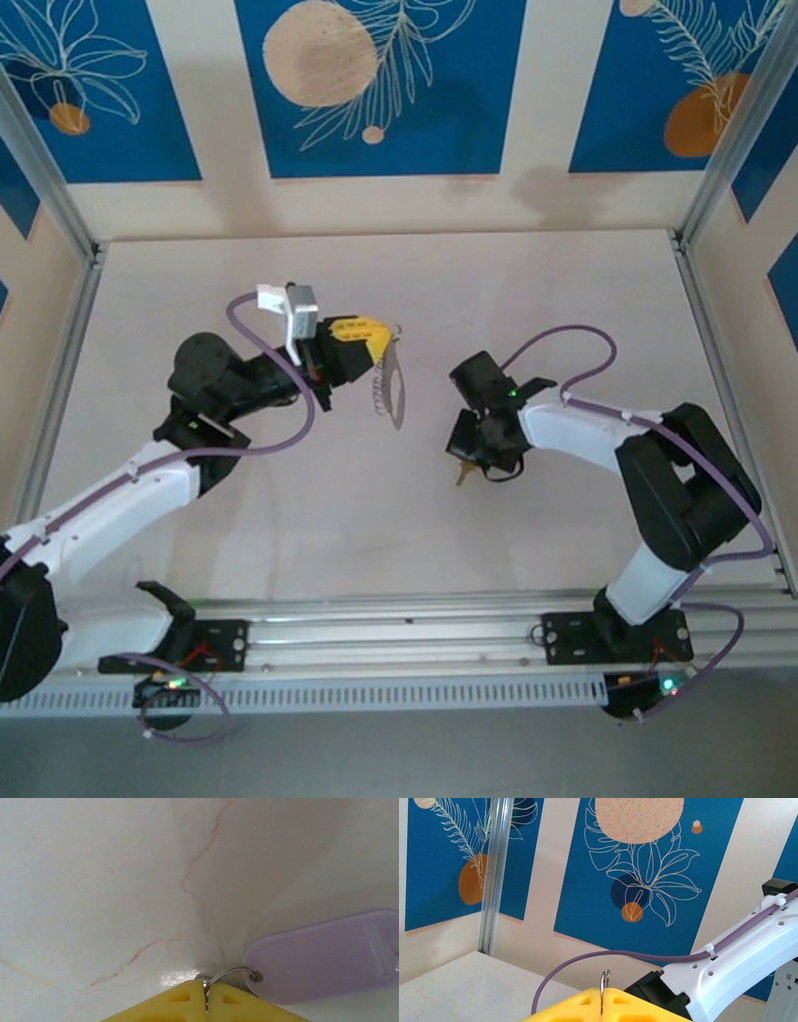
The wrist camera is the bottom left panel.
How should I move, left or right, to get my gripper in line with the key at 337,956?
Right
